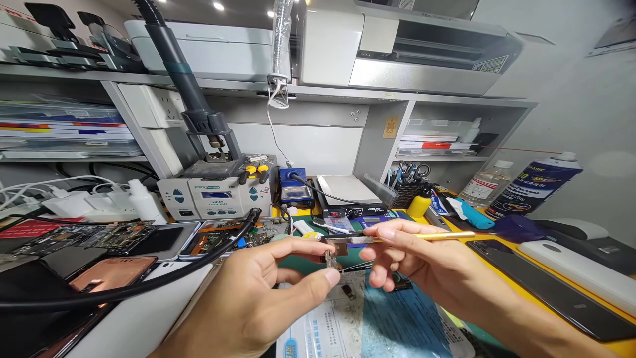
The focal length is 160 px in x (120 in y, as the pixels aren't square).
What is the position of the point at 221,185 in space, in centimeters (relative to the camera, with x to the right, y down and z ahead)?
(-17.5, 1.5, 29.5)

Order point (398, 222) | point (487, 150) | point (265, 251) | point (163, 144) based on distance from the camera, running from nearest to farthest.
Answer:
point (265, 251) → point (398, 222) → point (163, 144) → point (487, 150)

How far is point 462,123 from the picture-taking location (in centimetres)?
38.7

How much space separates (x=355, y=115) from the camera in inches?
19.33

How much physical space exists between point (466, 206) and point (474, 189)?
104 mm

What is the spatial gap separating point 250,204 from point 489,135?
0.678m

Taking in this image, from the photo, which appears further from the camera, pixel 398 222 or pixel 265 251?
pixel 398 222

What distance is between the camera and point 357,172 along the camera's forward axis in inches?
23.54

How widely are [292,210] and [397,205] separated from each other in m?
0.278

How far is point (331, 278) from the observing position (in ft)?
0.410

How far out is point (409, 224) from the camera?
0.172m

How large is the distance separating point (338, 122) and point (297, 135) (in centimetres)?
17.1

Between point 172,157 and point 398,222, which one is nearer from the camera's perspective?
point 398,222

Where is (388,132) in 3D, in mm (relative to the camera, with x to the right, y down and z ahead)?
(181, -154, 397)

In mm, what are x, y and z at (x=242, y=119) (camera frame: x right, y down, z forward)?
(-194, -210, 420)

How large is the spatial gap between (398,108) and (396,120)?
0.034 m

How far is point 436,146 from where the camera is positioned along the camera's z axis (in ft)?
1.297

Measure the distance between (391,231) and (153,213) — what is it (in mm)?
433

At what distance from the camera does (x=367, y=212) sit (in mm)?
383

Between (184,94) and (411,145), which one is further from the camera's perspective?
(411,145)

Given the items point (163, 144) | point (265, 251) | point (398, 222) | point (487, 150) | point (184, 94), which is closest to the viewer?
point (265, 251)

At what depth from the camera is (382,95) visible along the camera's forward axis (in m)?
0.313

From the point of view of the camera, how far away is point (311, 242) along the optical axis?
6.06 inches
